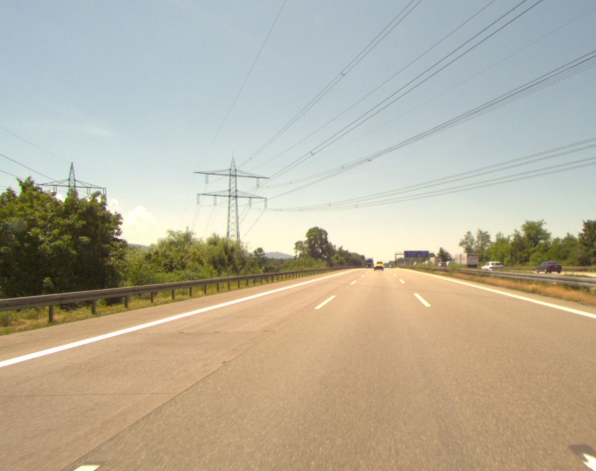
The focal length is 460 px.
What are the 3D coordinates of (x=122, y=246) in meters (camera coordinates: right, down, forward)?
(-8.93, 0.71, 26.39)

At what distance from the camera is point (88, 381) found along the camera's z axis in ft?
23.9

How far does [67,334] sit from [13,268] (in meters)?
10.3

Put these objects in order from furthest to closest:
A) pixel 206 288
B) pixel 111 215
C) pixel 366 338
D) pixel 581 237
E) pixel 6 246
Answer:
1. pixel 581 237
2. pixel 206 288
3. pixel 111 215
4. pixel 6 246
5. pixel 366 338

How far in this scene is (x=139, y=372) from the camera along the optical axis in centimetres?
767

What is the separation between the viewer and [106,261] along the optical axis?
2370 cm

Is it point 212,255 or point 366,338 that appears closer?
point 366,338

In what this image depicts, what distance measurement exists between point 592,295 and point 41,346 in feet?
55.5

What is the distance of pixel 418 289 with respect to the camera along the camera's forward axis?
79.7 feet

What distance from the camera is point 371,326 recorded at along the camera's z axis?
11400 millimetres

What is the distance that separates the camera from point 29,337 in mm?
12508

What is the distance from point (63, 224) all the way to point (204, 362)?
607 inches

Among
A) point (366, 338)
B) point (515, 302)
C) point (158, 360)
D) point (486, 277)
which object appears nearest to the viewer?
point (158, 360)

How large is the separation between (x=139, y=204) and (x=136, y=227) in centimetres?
141

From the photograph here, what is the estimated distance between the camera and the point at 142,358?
8840mm

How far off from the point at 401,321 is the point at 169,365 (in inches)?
240

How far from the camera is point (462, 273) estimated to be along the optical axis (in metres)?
39.3

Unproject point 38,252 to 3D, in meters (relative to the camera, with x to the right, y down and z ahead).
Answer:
(-9.71, 0.75, 19.89)

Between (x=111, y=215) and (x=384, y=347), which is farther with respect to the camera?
(x=111, y=215)

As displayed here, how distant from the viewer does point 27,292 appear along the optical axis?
66.8 feet

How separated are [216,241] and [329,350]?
3840 centimetres

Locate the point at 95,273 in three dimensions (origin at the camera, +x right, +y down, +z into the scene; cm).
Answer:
(-954, 197, 2454)

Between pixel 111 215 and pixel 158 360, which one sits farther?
pixel 111 215
